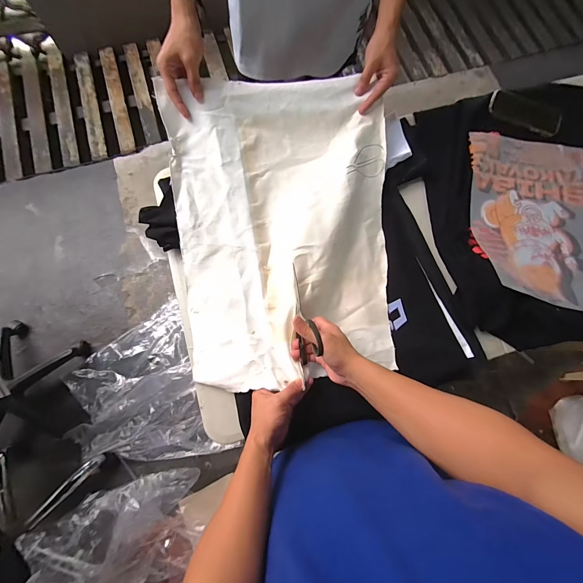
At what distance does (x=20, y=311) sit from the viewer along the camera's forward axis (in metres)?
1.38

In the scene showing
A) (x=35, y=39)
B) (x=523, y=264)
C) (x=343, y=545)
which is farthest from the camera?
(x=35, y=39)

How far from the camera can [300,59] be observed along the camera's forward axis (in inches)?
32.71

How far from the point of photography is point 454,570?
0.601 feet

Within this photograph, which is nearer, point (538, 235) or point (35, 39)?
point (538, 235)

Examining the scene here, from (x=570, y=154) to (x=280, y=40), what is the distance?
31.77 inches

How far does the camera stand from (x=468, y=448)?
325 millimetres

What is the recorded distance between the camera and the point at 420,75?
1957 millimetres

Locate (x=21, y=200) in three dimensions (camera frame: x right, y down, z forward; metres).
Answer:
(-1.464, -0.496, 1.600)

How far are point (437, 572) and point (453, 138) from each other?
82.7cm

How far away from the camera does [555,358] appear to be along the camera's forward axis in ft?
4.61

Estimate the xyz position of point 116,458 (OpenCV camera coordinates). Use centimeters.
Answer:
(-71.6, 68.7, 120.9)

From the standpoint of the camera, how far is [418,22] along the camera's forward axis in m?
2.09

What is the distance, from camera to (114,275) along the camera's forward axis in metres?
1.42

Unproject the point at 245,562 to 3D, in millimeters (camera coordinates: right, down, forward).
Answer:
(-51, 299, 326)

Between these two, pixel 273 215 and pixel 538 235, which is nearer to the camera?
pixel 273 215

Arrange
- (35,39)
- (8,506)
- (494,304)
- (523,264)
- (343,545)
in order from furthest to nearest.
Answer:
(35,39)
(8,506)
(523,264)
(494,304)
(343,545)

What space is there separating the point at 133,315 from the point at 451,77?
2338mm

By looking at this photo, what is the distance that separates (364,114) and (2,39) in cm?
241.6

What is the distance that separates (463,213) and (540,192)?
0.22 metres

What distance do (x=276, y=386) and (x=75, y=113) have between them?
7.003 ft

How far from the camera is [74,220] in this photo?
1522 mm
